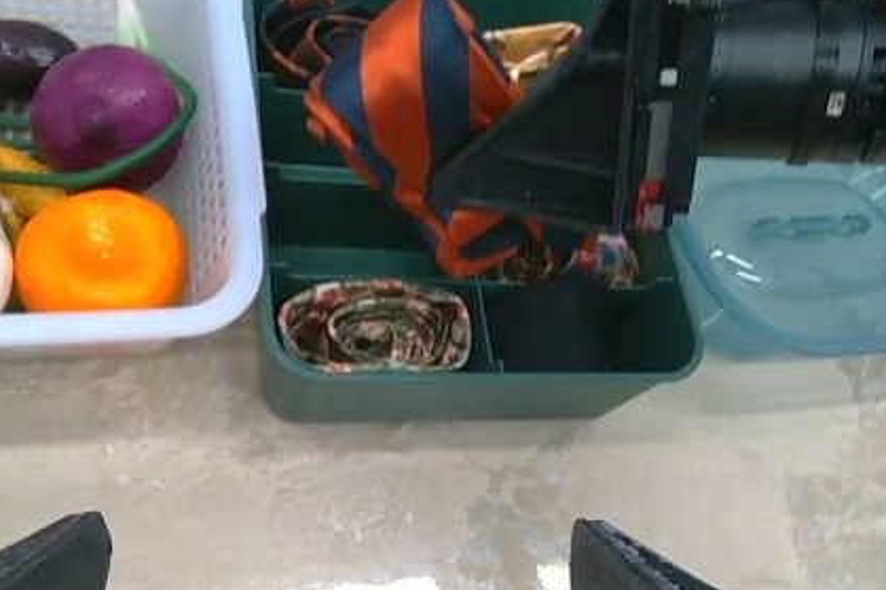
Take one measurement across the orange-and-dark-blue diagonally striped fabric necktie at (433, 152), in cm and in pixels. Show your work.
Physical span ≈ 6.7 cm
Endpoints: (390, 194), (510, 78)
Span in the image = √((510 − 390)² + (194 − 78)²) = 167 px
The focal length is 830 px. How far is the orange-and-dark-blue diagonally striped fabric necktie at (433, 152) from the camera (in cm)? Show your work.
Depth = focal length × physical span / span in the image = 830 × 6.7 / 167 = 33.3 cm
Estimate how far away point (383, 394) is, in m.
0.407
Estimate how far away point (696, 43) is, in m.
0.262
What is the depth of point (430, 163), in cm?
33.8
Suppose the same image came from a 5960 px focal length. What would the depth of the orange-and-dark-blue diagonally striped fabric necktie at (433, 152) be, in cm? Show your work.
Depth = focal length × physical span / span in the image = 5960 × 6.7 / 167 = 239.1 cm
